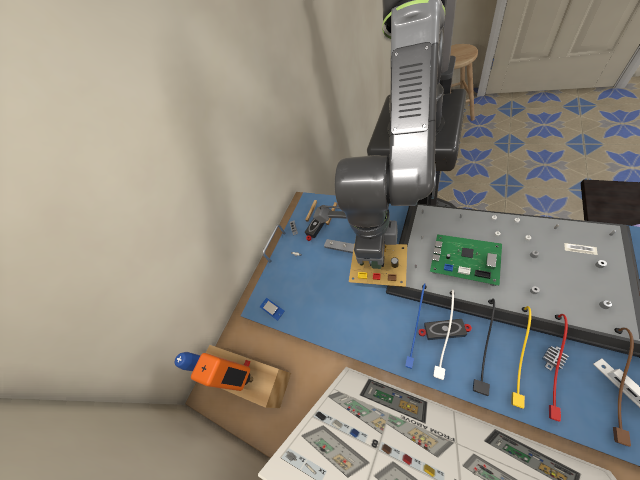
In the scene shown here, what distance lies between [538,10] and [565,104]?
2.146ft

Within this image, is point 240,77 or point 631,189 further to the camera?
point 631,189

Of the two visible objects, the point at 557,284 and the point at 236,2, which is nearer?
the point at 557,284

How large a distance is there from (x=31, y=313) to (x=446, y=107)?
1.040 meters

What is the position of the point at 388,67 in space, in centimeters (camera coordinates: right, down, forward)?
(43.8, -110.3, 166.4)

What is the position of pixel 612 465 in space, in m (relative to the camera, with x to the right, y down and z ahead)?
(0.441, 0.340, 0.393)

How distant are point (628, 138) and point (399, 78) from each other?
7.410 feet

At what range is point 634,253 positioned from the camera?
51.1cm

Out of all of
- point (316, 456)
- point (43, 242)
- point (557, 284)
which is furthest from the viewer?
point (557, 284)

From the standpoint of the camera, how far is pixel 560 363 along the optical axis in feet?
1.483

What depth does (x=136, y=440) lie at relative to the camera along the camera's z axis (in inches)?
15.05

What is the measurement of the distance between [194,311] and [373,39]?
1.522m

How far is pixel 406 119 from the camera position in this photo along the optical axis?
32.1cm

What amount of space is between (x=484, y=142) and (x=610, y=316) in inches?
71.49

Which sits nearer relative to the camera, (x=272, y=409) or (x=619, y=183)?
(x=272, y=409)

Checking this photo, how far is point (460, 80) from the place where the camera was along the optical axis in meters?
2.071

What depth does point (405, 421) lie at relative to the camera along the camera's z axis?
16.50 inches

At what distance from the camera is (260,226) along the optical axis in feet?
2.534

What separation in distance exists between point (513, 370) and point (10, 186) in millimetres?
811

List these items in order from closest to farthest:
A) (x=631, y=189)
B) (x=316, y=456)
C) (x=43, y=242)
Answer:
1. (x=316, y=456)
2. (x=43, y=242)
3. (x=631, y=189)

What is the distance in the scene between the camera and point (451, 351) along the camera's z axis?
0.518 m

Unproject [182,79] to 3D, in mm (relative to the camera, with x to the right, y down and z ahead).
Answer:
(-259, -303, 491)

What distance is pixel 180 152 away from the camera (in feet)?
1.678
